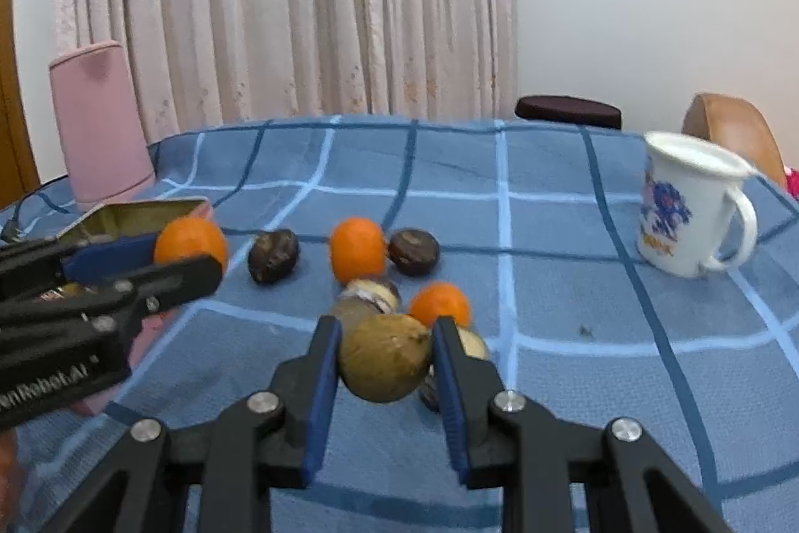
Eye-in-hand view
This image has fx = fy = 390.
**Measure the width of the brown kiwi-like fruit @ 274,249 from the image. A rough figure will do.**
39 mm

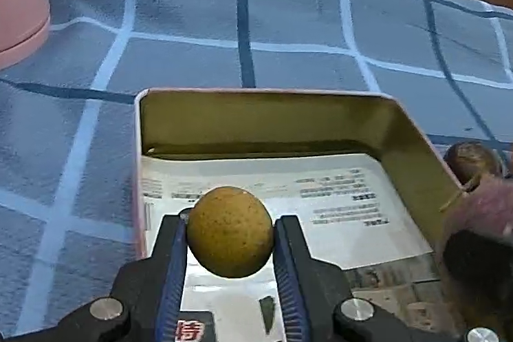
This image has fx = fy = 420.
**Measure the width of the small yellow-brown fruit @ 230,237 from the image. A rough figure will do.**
24 mm

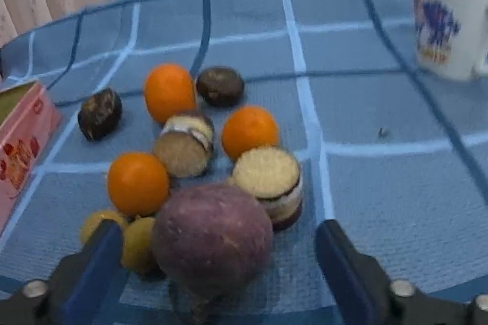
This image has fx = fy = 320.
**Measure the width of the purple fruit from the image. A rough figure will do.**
45 mm

